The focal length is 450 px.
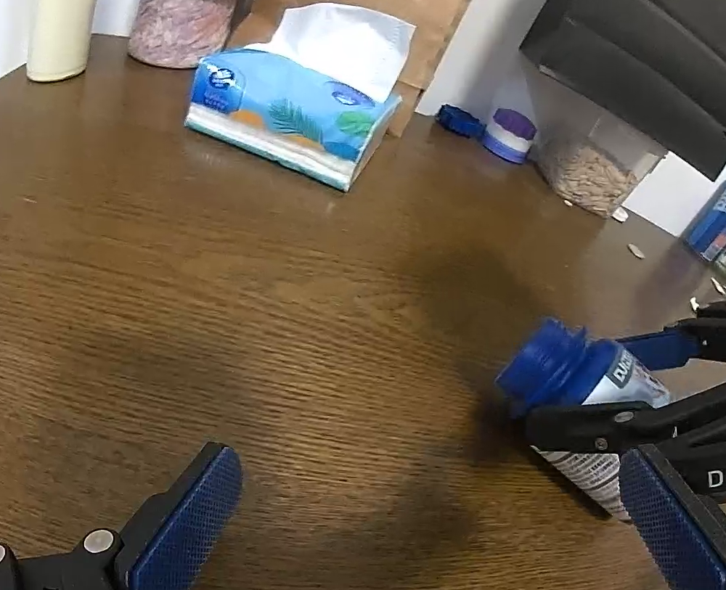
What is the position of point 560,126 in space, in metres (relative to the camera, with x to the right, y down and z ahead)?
(0.241, -0.216, 0.495)

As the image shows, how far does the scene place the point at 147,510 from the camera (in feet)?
0.252

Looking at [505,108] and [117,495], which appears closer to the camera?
[117,495]

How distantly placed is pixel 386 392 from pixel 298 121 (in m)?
0.184

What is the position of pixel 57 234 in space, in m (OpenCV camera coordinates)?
(-0.161, -0.033, 0.193)

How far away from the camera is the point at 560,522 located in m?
0.172

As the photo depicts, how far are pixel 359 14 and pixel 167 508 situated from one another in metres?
0.331

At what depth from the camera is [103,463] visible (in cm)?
13.1

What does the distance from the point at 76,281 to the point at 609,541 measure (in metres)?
0.283

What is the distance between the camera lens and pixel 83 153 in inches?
9.60

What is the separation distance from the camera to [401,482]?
167 mm

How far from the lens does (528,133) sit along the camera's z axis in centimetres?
48.5

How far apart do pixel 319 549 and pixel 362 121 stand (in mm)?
242

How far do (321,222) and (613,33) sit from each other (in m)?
0.333

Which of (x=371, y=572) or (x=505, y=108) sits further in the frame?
(x=505, y=108)

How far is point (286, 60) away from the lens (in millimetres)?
294

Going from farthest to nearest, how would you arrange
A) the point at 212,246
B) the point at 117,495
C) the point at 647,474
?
1. the point at 212,246
2. the point at 117,495
3. the point at 647,474

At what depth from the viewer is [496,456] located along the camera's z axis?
19.0 centimetres

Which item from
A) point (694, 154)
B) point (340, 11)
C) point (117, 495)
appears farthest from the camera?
point (694, 154)

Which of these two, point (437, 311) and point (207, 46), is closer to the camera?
point (437, 311)

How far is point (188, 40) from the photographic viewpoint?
0.365 metres

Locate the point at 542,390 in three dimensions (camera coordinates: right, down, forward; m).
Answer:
(0.076, 0.040, 0.176)

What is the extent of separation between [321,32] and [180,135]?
0.429 feet
